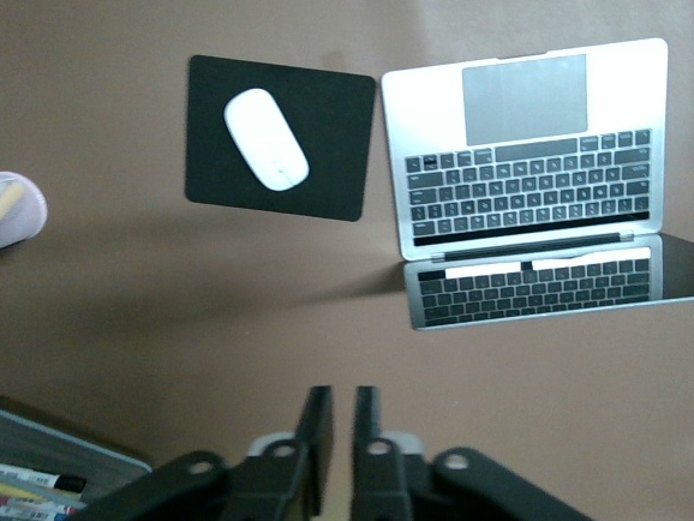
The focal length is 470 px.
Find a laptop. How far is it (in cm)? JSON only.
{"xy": [527, 160], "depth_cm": 51.7}
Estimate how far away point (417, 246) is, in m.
0.543
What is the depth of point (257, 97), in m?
0.495
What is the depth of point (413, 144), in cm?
51.4
